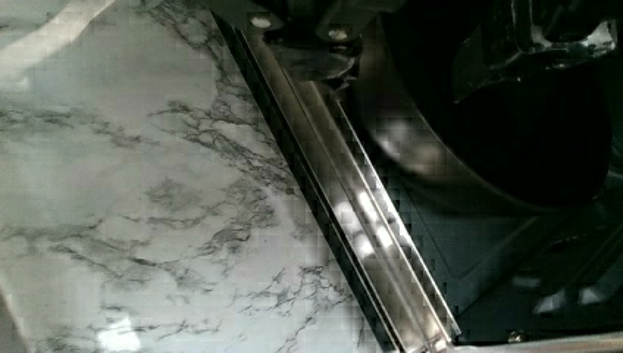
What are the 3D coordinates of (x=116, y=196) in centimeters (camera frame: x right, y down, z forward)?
(-9.4, 1.1, 21.2)

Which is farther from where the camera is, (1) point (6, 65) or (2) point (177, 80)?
(2) point (177, 80)

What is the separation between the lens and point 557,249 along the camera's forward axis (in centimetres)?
27.0

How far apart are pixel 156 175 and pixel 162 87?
4.9 cm

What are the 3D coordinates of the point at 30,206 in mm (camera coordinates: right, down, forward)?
(-123, 15, 194)

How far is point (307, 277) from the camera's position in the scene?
246mm

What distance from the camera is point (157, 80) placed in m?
0.240

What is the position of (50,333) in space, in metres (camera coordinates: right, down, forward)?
(-0.108, 0.065, 0.184)

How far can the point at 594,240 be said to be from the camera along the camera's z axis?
252 mm

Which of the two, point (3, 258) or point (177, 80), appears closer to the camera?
point (3, 258)

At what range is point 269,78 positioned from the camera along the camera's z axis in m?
0.229

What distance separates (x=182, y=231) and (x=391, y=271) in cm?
10.4

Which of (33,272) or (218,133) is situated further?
(218,133)

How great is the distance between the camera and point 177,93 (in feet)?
0.797

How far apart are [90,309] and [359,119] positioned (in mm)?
148

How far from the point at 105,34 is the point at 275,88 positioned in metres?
0.093

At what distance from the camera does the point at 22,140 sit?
0.200 meters

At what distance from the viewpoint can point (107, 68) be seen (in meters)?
0.229

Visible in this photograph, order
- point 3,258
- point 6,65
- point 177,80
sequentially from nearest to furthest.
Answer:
1. point 3,258
2. point 6,65
3. point 177,80

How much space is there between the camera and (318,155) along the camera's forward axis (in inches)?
9.02

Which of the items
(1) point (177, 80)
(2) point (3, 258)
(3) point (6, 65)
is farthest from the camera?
(1) point (177, 80)

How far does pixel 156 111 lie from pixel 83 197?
5.7 centimetres

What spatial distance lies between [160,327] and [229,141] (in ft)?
0.327
